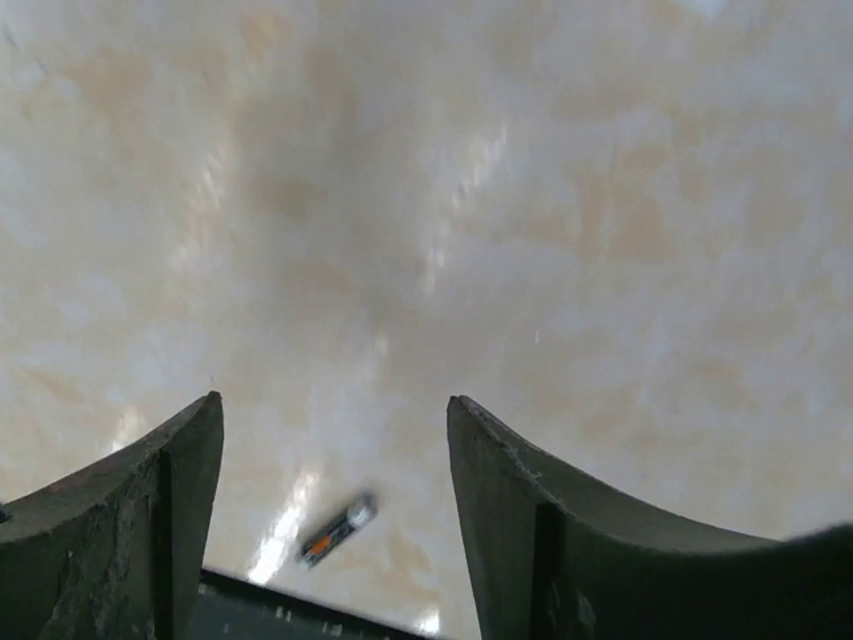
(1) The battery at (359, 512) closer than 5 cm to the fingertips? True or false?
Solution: False
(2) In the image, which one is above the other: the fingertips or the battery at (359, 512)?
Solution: The fingertips
